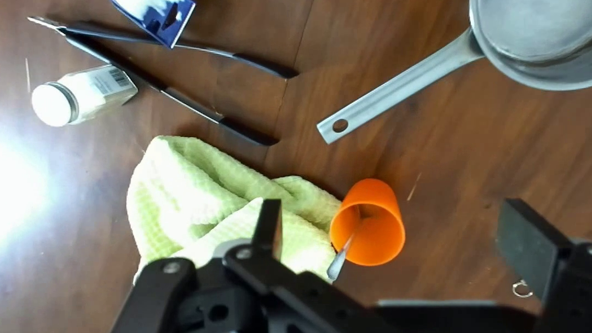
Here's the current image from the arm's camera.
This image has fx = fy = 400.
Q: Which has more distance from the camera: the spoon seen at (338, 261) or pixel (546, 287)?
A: The more distant is the spoon seen at (338, 261).
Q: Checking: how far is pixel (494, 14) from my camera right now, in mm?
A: It's about 372 mm away.
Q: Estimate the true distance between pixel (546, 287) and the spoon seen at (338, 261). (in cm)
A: Straight line: 29.8 cm.
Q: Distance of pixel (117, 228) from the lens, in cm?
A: Depth: 59.6 cm.
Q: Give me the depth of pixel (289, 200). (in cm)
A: Around 48.0 cm.
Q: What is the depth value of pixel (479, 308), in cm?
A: Looks like 9.4 cm.
